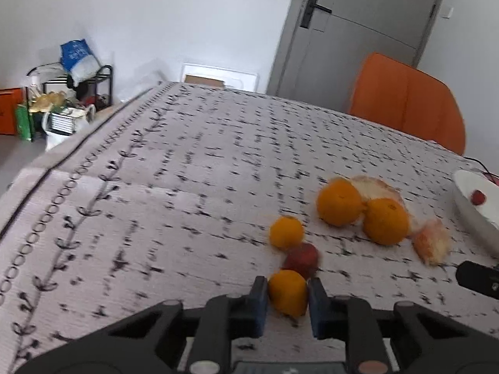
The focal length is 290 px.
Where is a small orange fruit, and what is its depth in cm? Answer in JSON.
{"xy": [288, 296], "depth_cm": 13.8}
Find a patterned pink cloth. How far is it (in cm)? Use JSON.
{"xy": [156, 190], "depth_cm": 21.5}
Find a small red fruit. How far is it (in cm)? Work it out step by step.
Location: (302, 259)
Edge pixels: (286, 251), (318, 266)
Size in the image = sqrt((318 - 286)**2 + (266 - 251)**2) = 35 px
Actual size ~ 2.2 cm
Distance from the camera = focal length * actual size / size in the image = 290 * 2.2 / 35 = 18.2 cm
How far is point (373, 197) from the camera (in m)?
0.28
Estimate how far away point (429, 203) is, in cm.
33.8
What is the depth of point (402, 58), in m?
1.54
